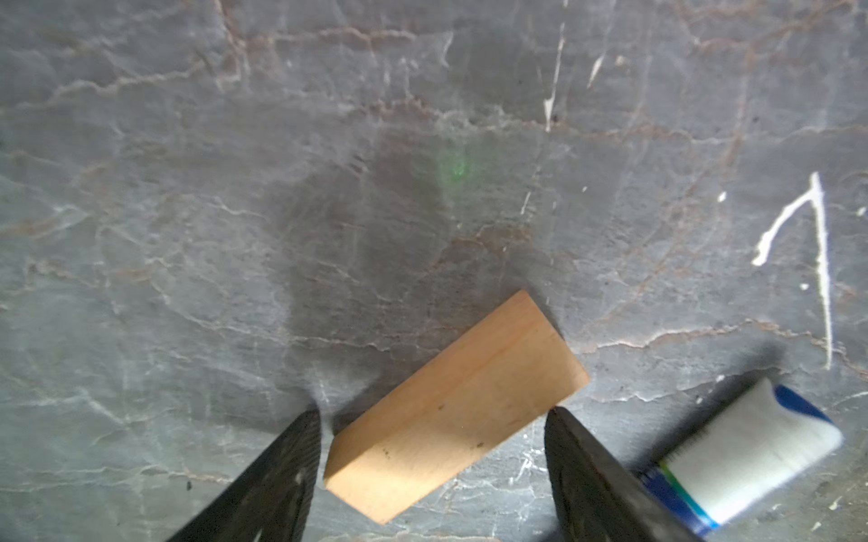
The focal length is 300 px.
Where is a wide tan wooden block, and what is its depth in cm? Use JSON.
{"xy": [507, 371], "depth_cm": 7.7}
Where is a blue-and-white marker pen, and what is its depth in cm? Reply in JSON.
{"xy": [773, 433], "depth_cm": 9.4}
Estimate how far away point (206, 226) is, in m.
0.07
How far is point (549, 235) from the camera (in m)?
0.08
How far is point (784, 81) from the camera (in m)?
0.07
